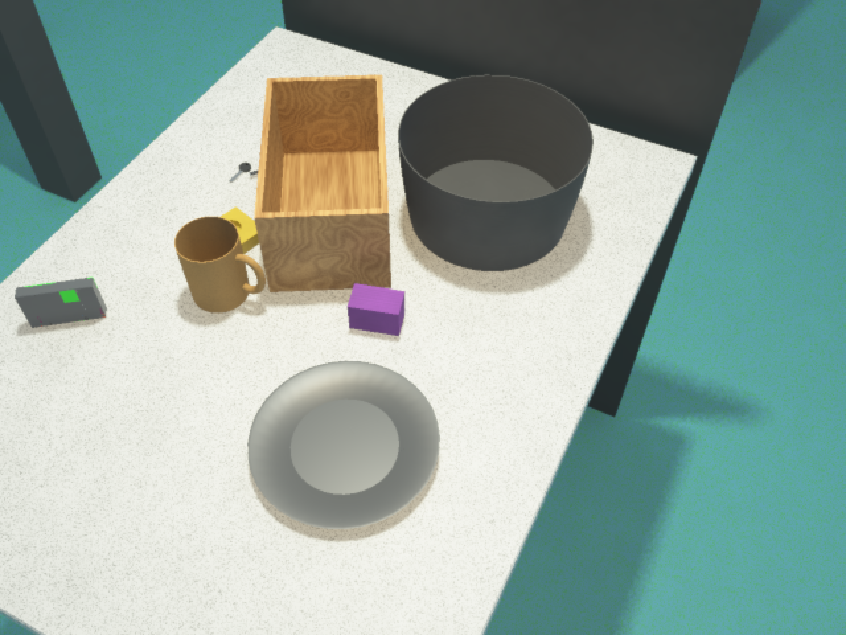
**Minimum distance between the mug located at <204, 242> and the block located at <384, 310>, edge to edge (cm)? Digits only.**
10.3

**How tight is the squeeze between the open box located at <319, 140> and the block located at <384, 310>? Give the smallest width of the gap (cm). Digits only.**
2.6

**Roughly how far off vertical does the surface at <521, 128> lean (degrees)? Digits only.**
7

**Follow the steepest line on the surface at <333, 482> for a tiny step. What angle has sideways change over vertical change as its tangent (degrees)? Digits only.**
90

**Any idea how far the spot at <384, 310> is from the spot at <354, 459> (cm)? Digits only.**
18.0

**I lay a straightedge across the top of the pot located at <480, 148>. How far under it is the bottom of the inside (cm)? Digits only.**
13.2

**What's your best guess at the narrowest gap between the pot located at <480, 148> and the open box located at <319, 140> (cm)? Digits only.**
1.5

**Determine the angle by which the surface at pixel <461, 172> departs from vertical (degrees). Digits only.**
90

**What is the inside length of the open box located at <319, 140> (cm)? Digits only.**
24.2

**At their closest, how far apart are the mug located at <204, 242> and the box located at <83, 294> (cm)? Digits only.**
10.2

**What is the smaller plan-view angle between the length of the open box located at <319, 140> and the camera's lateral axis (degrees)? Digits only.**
87

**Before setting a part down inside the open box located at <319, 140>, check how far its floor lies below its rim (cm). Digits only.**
12.1

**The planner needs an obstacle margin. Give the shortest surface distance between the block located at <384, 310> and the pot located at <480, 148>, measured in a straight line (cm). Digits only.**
9.3

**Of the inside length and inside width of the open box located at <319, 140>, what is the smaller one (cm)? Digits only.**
13.5

